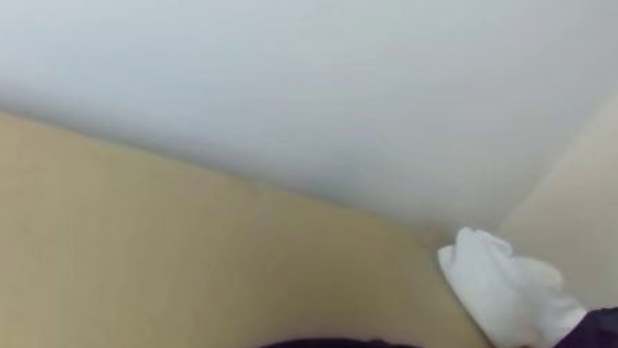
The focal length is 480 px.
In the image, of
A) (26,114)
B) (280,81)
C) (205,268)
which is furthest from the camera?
(280,81)

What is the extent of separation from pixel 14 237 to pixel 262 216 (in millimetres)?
272

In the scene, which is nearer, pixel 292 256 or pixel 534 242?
pixel 292 256

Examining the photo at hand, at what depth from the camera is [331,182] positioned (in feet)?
2.875

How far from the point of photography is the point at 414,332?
1.572ft

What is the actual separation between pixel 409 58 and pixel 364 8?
0.134 m

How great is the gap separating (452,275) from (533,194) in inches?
26.44

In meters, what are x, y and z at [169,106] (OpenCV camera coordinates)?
(-0.203, -0.101, 0.669)

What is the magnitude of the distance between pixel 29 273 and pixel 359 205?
73.5cm

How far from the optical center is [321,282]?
18.20 inches

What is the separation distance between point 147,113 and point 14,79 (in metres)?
0.208

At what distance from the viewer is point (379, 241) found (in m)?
0.626

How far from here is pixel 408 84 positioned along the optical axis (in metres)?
0.803

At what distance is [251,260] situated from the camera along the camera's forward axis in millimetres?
429

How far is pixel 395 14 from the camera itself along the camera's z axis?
71.2 centimetres

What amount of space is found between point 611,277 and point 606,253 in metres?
0.120

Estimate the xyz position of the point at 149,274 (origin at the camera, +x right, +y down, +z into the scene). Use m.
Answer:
(-0.122, 0.071, 0.339)

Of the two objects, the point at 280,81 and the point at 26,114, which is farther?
the point at 280,81

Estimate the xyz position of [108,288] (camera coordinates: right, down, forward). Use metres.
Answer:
(-0.142, 0.073, 0.303)

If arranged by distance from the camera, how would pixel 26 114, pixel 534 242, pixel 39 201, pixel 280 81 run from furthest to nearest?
1. pixel 534 242
2. pixel 280 81
3. pixel 26 114
4. pixel 39 201

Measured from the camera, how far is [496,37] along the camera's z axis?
2.646ft

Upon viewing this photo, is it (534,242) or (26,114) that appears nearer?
(26,114)

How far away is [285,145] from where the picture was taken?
787mm
